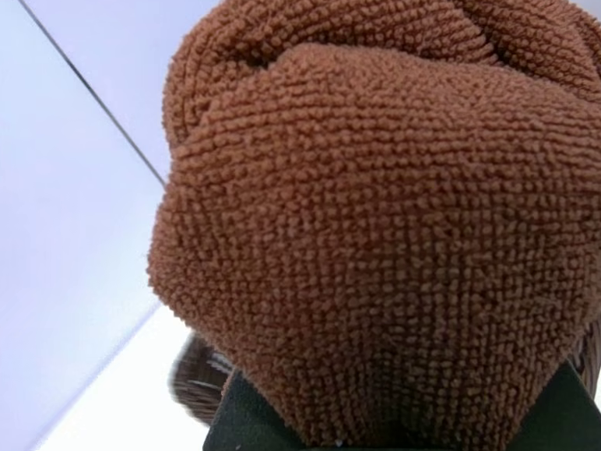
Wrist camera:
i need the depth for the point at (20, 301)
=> roughly 55.0 cm
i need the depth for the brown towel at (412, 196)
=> roughly 5.6 cm
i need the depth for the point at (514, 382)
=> roughly 6.4 cm
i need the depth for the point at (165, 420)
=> roughly 52.3 cm
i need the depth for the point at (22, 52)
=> roughly 51.1 cm
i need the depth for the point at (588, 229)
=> roughly 6.0 cm
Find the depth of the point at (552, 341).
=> roughly 6.3 cm
